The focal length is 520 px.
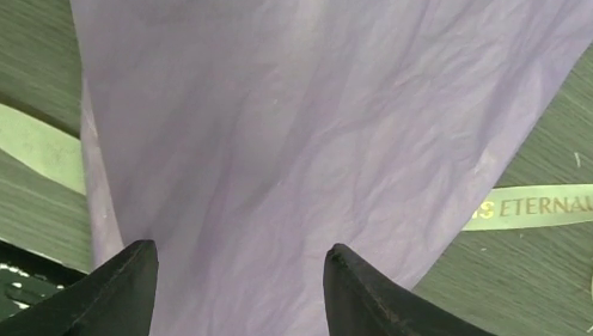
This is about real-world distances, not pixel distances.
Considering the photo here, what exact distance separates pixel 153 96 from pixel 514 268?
23.0cm

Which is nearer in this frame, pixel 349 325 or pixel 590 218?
pixel 349 325

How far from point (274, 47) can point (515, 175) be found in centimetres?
15.6

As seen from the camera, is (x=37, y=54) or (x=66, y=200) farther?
(x=66, y=200)

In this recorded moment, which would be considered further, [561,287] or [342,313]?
[561,287]

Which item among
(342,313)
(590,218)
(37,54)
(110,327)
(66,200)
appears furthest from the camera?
(590,218)

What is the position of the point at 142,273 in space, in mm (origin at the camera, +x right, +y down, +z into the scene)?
(-39, 26, 125)

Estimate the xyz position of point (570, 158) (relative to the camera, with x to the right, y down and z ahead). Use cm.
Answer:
(14.8, -0.5, 29.6)

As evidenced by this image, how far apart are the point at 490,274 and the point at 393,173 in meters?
0.111

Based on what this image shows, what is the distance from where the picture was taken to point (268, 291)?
26.0 cm

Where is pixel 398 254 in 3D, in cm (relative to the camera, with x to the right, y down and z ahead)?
(5.0, 4.3, 25.9)

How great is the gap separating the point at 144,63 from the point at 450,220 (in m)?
0.159

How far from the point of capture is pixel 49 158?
224 millimetres

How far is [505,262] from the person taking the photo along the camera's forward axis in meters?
0.311

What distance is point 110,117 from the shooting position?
219 mm

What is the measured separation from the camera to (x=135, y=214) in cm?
23.5

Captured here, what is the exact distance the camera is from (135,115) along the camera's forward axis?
221 mm

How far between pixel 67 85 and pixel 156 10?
0.052 meters

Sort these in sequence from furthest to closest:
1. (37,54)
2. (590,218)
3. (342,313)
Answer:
(590,218)
(37,54)
(342,313)

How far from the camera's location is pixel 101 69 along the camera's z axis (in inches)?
8.35

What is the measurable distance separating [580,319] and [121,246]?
11.44 inches

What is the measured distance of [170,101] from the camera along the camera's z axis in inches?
8.72

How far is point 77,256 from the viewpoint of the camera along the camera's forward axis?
0.240 meters
